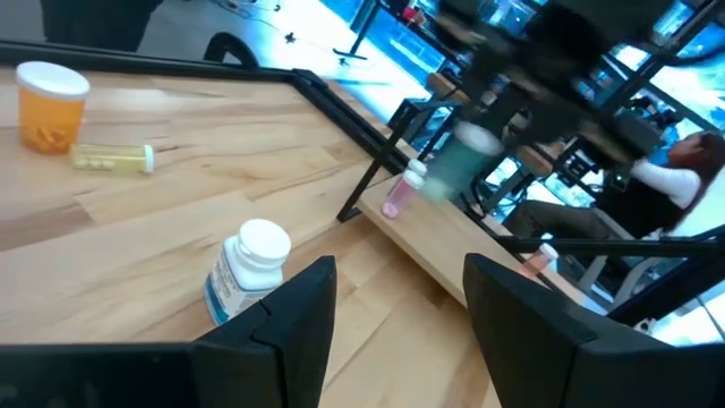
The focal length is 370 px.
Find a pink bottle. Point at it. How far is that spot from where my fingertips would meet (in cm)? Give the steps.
Where the fingertips would meet: pixel (400, 271), depth ≈ 11.0 cm
Pink bottle: pixel (397, 202), depth ≈ 46.3 cm
Forward = object depth − fingertip depth = 46.3 − 11.0 = 35.3 cm
Right of the fingertips ≈ 2.8 cm
Down from the fingertips ≈ -2.6 cm
Total distance = √(forward² + right² + down²) = √(35.3² + 2.8² + (-2.6)²) = 35.5 cm
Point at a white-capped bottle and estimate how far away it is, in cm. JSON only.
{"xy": [245, 277], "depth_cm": 26.3}
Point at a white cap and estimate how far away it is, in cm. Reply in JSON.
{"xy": [51, 79], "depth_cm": 29.3}
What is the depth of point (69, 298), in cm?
24.8
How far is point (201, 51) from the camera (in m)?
2.54
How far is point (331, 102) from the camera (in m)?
0.74
